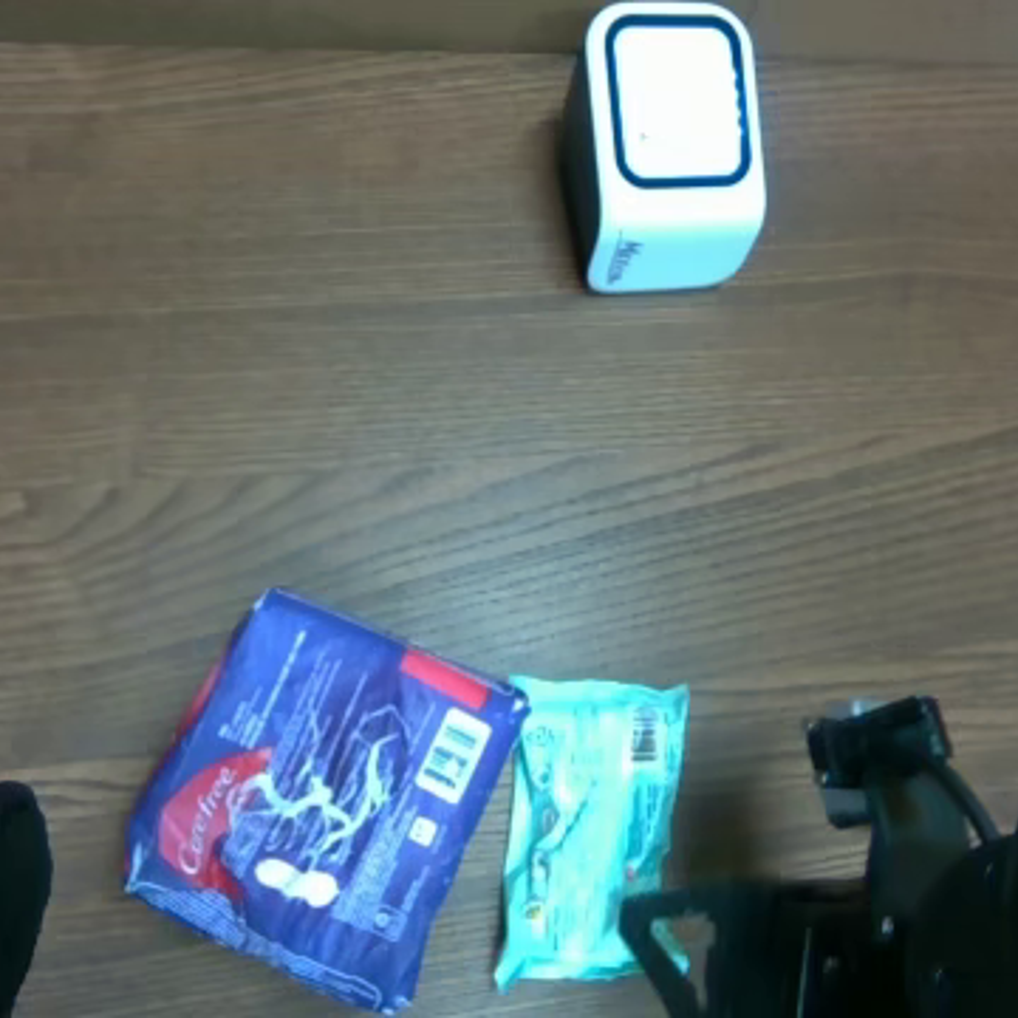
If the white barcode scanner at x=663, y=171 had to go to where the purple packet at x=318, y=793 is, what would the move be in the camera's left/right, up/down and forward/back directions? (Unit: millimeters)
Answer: 146 mm left, 272 mm down and 108 mm back
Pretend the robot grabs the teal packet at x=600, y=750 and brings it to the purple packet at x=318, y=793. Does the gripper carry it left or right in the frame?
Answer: Left
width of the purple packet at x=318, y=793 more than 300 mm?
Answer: Nope
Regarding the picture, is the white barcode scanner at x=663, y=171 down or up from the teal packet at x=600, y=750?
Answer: Up
